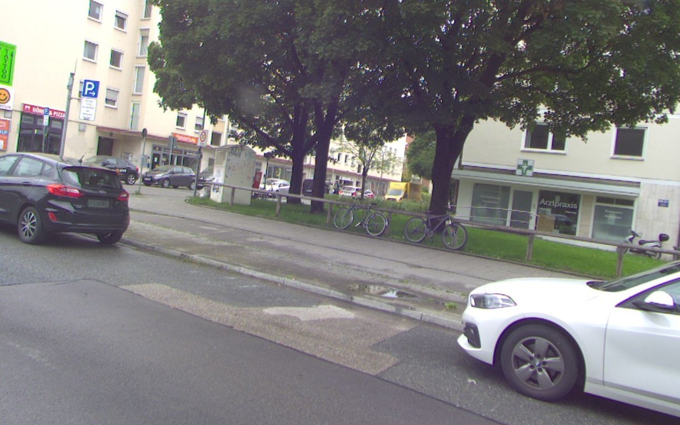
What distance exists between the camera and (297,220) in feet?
52.4

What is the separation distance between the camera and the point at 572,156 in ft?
84.7

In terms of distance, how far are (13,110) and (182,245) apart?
2799 cm

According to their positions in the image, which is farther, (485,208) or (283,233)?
(485,208)

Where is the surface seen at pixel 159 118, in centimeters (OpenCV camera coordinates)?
(-1373, -687, 3901)

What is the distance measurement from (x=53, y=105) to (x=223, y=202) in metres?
21.8

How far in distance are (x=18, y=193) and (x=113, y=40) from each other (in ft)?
106

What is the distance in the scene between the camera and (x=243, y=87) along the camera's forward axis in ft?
59.1

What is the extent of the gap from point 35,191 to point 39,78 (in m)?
28.9

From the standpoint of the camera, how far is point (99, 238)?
994 centimetres

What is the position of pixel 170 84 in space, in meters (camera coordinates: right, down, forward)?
(-6.88, -5.00, 20.68)

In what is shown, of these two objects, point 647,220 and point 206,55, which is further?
point 647,220

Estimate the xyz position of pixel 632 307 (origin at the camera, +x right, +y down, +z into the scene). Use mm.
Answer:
(2411, 747, 4362)

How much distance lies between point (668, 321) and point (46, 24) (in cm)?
3732

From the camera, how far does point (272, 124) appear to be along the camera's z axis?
28.2 meters

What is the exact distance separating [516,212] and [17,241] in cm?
2351

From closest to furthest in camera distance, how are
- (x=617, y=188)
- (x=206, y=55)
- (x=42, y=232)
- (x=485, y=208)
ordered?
(x=42, y=232) < (x=206, y=55) < (x=617, y=188) < (x=485, y=208)

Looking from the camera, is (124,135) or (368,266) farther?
(124,135)

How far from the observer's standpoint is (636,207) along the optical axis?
24573 millimetres

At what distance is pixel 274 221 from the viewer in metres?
15.8

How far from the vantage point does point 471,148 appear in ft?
92.4

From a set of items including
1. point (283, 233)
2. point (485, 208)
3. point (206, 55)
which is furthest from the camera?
point (485, 208)

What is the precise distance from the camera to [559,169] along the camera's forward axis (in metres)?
26.1
